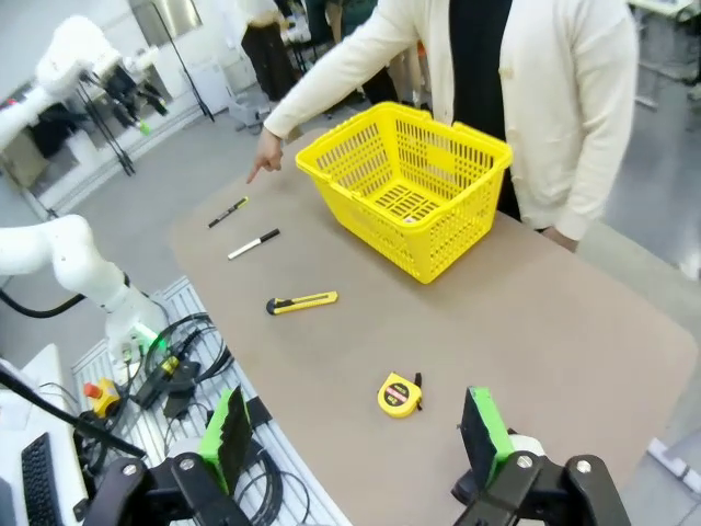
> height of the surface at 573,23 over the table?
39.4 centimeters
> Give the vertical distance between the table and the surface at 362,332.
0.0 centimeters
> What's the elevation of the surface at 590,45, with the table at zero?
36.3 centimeters
